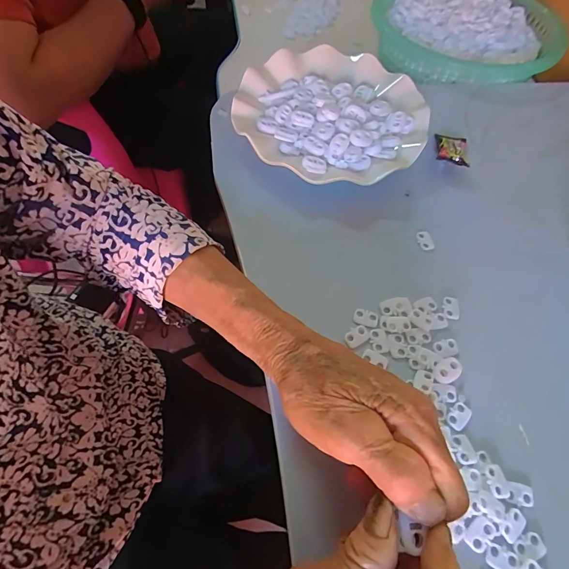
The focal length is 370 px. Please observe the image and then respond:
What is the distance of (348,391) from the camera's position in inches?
6.81

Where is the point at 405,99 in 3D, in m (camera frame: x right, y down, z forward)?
(0.120, -0.184, 0.367)

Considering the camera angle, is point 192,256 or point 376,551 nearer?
point 376,551

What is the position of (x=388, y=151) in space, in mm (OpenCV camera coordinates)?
(95, -121, 336)

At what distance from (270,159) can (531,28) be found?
435 mm

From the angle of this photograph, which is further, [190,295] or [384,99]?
[384,99]

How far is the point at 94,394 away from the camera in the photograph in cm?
32.5

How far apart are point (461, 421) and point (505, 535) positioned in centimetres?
6.4

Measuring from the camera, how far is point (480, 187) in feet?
1.165

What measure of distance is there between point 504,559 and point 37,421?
0.979 ft

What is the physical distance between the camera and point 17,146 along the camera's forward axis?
0.213 metres

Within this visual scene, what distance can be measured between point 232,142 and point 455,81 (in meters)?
0.272

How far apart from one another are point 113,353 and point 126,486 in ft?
0.399

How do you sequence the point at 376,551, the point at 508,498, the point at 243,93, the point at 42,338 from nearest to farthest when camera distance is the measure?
the point at 376,551 < the point at 508,498 < the point at 42,338 < the point at 243,93

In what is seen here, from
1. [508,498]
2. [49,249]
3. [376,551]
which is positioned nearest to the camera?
[376,551]

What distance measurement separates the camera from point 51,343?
308mm

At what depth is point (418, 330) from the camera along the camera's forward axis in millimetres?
275

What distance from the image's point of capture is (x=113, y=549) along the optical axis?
307 mm

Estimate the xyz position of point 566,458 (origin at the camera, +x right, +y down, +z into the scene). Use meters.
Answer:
(0.185, 0.114, 0.241)

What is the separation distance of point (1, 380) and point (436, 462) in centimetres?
25.4

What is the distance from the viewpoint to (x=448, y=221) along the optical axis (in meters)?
0.342

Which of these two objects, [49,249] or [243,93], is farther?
[243,93]

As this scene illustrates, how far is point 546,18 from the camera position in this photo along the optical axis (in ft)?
1.566
